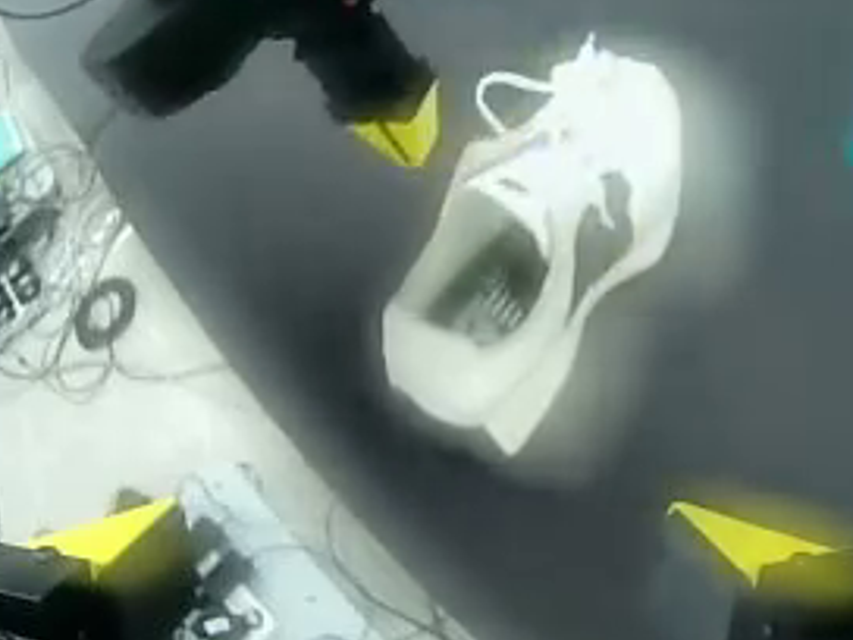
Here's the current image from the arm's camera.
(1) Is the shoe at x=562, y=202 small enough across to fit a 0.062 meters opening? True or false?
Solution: false
